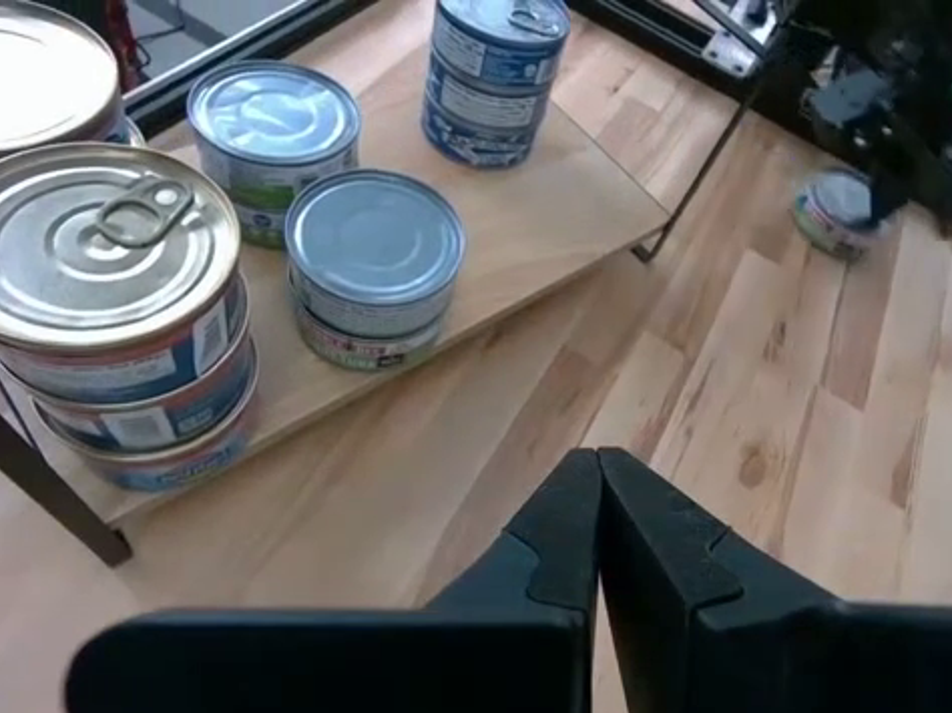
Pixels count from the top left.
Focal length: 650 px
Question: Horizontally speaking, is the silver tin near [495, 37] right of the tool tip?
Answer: No.

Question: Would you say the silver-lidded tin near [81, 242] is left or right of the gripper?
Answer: Left!

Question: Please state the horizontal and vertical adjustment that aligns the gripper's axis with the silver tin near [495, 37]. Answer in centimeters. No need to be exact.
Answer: The in-plane displacement from the gripper axis to the silver tin near [495, 37] amounts to 4 cm left and 11 cm up.

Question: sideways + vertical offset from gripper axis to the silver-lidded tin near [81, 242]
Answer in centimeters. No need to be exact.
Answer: The gripper should go 16 cm left and 2 cm up.

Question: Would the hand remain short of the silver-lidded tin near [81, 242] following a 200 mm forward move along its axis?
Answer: No.

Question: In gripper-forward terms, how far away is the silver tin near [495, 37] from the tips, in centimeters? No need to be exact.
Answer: 33 cm more.

